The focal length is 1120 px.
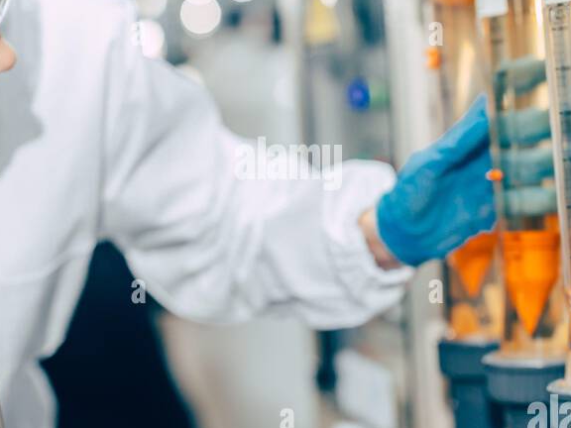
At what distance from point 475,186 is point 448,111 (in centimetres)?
19

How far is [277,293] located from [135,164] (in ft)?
0.78

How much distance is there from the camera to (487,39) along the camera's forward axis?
1.19 m

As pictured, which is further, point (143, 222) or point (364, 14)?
point (364, 14)

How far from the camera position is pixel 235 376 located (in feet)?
9.43

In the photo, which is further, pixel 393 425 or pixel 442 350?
pixel 393 425

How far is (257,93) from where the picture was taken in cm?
279

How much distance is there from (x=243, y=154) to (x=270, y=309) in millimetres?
199

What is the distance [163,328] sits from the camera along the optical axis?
2.81m

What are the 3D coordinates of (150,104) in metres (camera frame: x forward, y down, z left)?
(1.33, -0.13, 0.16)

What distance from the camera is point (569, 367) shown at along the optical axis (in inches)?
40.9

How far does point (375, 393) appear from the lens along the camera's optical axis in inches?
72.8

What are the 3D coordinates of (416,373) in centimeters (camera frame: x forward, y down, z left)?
(161, 23, -19)

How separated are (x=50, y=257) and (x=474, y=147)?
0.50 m

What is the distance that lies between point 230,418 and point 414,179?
179cm

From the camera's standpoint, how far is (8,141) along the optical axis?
1.25 m

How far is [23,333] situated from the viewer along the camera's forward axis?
129 centimetres

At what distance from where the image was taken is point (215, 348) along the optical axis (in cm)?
285

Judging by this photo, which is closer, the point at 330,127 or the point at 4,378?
the point at 4,378

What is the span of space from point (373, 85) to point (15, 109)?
0.66 meters

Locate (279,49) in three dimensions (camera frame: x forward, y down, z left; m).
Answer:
(2.77, -0.41, 0.02)

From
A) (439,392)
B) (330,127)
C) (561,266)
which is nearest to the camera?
(561,266)

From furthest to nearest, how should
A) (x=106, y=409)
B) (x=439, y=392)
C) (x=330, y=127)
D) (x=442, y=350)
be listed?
1. (x=106, y=409)
2. (x=330, y=127)
3. (x=439, y=392)
4. (x=442, y=350)
